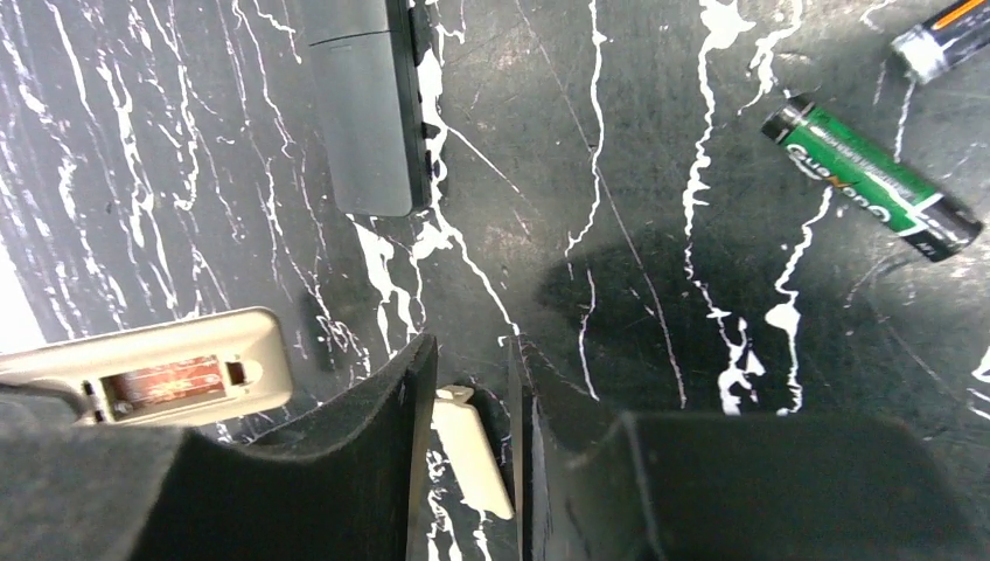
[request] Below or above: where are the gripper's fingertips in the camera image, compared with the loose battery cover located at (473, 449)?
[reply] The gripper's fingertips appear above the loose battery cover located at (473, 449) in the camera image.
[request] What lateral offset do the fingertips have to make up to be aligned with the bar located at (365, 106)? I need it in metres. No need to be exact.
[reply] The side-to-side move that centers the gripper on the bar located at (365, 106) is 0.03 metres to the left.
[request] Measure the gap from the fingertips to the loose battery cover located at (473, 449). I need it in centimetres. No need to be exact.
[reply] The Euclidean distance from the gripper fingertips to the loose battery cover located at (473, 449) is 7 centimetres.
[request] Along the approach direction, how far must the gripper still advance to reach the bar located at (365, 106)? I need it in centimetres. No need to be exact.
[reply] The bar located at (365, 106) lies ahead of the gripper tips, along the gripper axis, by 7 centimetres.
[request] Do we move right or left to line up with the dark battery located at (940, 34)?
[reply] With the gripper as reference, the dark battery located at (940, 34) sits to the right.
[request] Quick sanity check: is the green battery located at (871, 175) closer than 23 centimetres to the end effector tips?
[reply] yes
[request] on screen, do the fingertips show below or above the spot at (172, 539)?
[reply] In the shot, the fingertips are above the spot at (172, 539).
